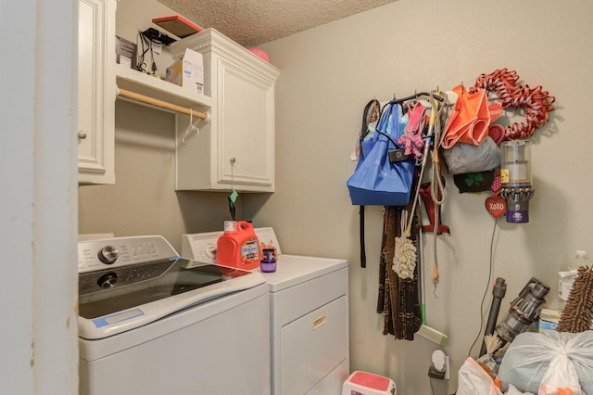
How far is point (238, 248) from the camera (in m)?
1.634
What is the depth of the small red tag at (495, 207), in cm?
155.4
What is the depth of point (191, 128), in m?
1.818
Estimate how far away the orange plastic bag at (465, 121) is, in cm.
142.6
